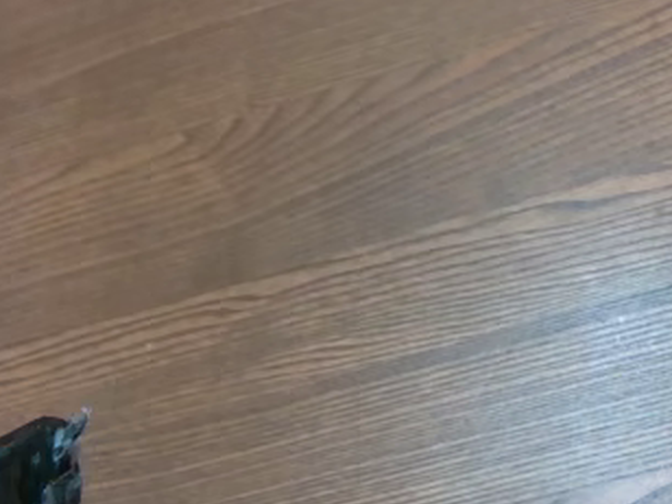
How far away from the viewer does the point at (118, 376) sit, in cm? approximately 44.1 cm
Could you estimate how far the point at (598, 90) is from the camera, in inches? approximately 16.9 in
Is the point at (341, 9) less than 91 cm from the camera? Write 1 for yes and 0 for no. 1
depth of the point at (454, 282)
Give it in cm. approximately 40.7 cm
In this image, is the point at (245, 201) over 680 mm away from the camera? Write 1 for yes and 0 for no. 0
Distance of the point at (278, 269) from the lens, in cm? approximately 44.0 cm
